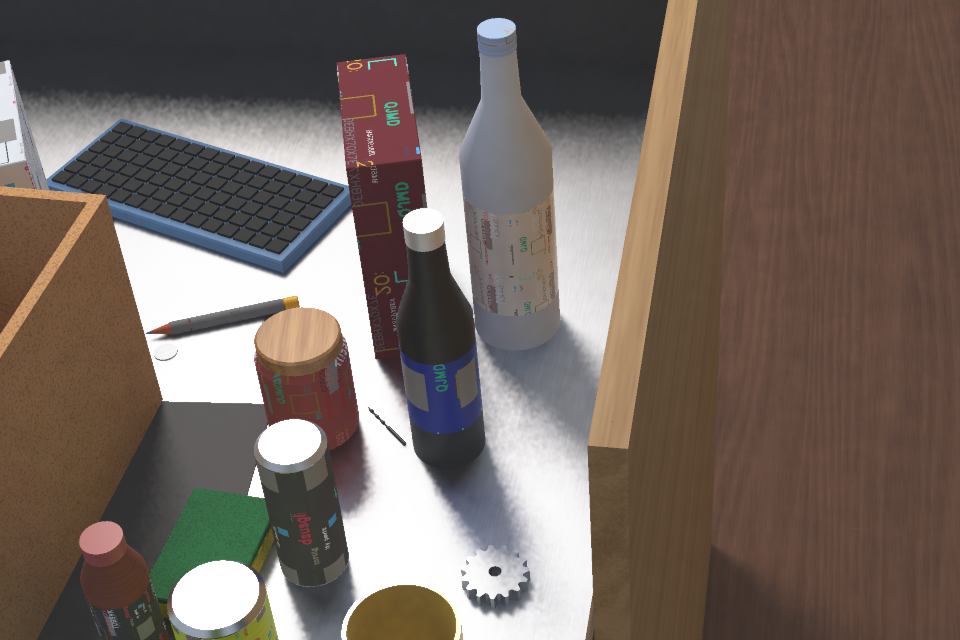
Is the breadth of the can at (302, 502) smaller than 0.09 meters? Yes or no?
Yes
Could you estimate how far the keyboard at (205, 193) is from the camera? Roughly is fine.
1.6 meters
